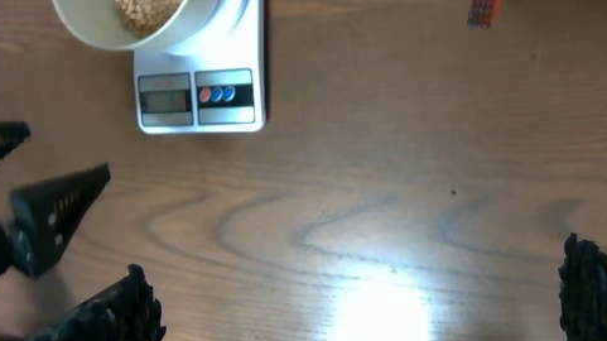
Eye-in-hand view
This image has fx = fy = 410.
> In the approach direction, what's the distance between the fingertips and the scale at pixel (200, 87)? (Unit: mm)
336 mm
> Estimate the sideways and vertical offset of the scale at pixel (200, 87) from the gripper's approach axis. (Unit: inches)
Left: 5.9 in, down: 2.0 in
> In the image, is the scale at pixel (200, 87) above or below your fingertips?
Above
